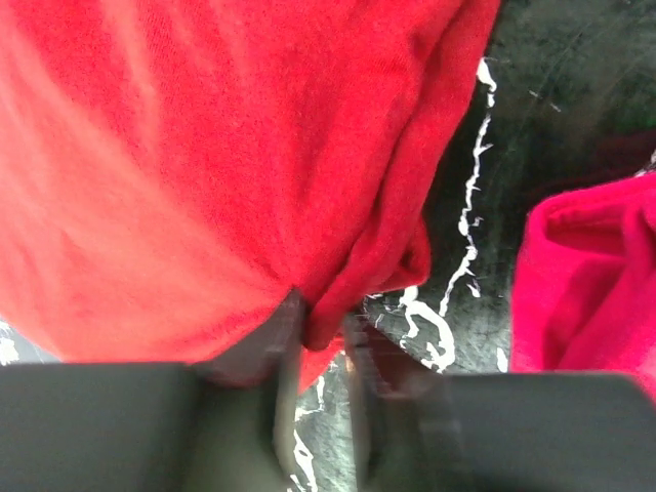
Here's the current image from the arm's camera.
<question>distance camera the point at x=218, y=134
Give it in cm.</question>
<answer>12.5</answer>
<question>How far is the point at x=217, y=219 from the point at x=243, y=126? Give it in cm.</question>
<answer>3.2</answer>
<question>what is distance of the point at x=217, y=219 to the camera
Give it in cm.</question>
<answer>13.3</answer>
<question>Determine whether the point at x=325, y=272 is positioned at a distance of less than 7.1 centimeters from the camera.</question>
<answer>No</answer>
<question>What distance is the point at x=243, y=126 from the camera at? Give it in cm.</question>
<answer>12.0</answer>
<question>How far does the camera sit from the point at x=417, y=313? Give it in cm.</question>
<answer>14.4</answer>
